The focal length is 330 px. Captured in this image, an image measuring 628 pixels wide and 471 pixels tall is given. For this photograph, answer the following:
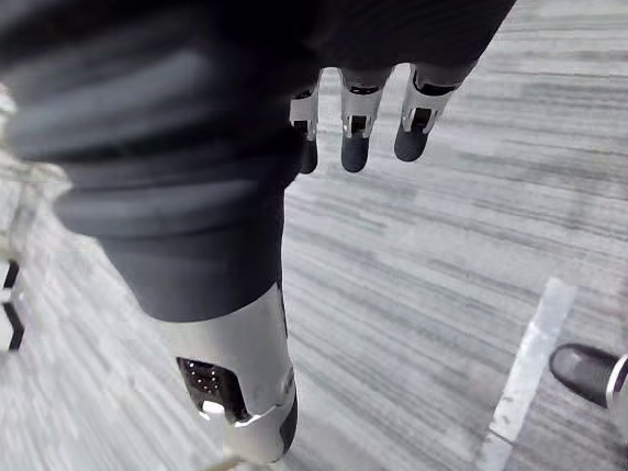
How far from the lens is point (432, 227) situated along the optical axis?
0.609 meters

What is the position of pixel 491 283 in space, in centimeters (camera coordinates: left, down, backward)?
(-29.1, 7.9, -53.7)

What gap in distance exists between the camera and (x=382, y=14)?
0.064 metres

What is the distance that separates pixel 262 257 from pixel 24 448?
217.1 centimetres

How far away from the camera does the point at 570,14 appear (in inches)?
22.34

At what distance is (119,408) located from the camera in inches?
42.52

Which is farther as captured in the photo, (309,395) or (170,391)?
(170,391)

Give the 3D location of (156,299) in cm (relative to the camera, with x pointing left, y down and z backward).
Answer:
(3.0, 1.2, -6.2)

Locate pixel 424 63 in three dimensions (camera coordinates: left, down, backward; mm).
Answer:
(-29, -45, -89)

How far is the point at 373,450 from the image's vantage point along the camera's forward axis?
57.1 cm

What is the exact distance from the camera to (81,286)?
4.856ft

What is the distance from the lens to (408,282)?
60.8 centimetres

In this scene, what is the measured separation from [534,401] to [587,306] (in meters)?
0.158

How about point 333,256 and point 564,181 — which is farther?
point 333,256

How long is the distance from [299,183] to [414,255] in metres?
0.348

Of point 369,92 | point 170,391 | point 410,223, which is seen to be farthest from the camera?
point 170,391

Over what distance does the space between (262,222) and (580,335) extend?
1.905ft

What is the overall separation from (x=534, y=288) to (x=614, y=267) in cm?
10.5

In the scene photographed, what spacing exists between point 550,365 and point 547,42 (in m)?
0.540

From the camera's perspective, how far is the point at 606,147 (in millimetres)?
501

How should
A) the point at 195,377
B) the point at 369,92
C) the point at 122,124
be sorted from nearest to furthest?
1. the point at 122,124
2. the point at 195,377
3. the point at 369,92

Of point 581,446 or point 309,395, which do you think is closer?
point 581,446

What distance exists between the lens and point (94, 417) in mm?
1163
